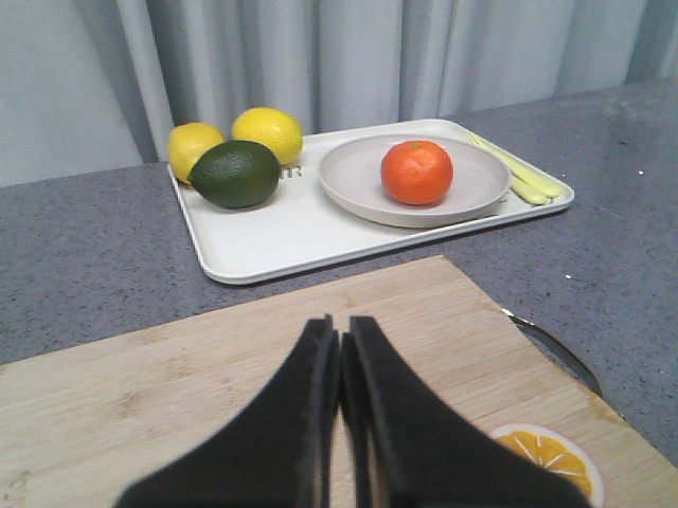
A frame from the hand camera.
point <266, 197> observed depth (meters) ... 0.512
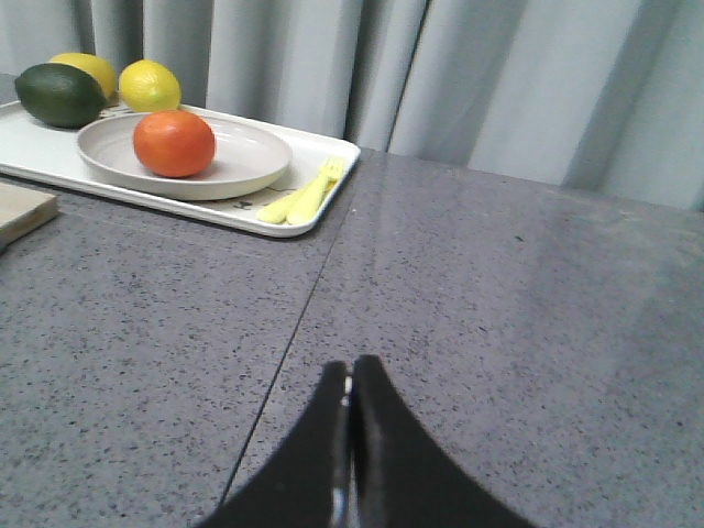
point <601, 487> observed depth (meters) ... 0.272
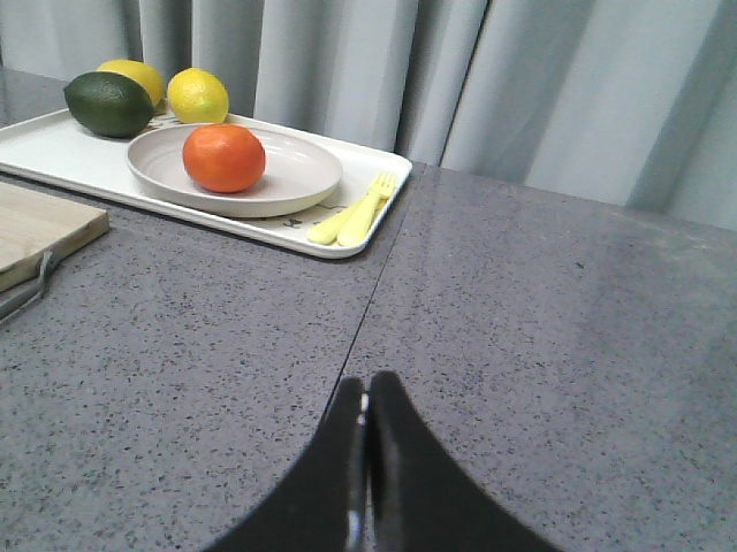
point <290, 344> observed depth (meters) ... 0.355
